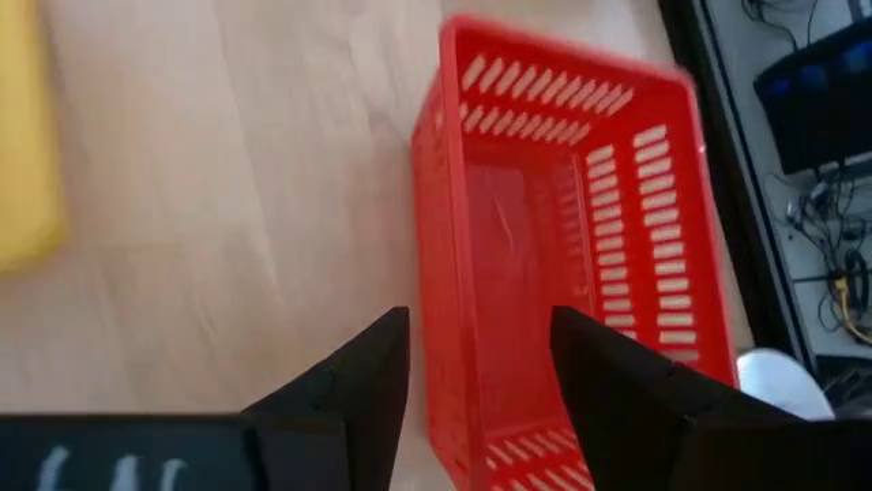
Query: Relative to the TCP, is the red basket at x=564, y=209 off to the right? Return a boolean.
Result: True
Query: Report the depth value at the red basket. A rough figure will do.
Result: ~20 cm.
